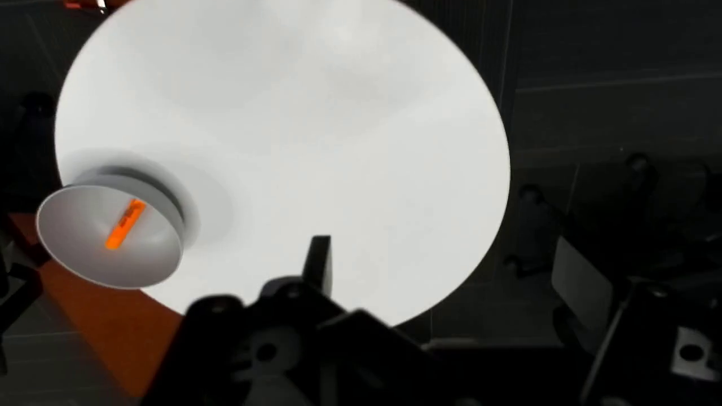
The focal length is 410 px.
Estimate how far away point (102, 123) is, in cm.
49.9
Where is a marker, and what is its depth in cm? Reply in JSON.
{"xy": [125, 224], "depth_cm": 56.4}
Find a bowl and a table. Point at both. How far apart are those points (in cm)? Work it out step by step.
Bowl: pixel (68, 225), depth ≈ 54.9 cm
Table: pixel (311, 141), depth ≈ 52.5 cm
Offset in the image plane ≈ 34.3 cm
Depth offset = 54.9 - 52.5 = 2.4 cm
Distance = √(offset in the image plane² + depth offset²) = √(34.3² + 2.4²) = 34.4 cm
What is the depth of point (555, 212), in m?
1.54
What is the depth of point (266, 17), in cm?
43.5
